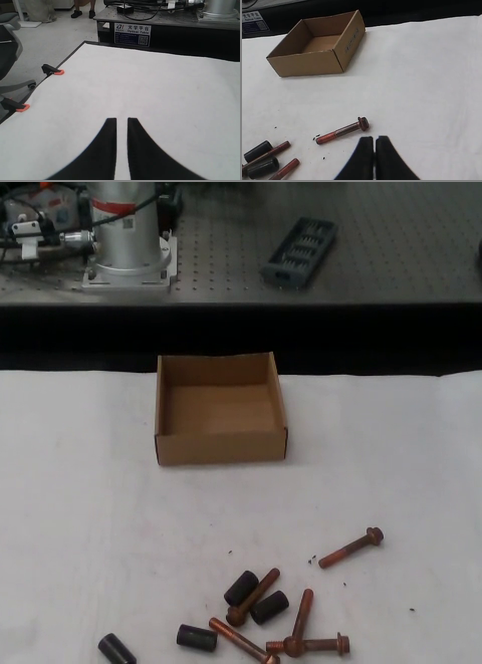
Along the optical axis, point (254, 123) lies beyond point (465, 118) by 119mm.
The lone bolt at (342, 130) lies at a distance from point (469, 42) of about 258mm.
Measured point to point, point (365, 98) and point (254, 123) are 192mm apart.
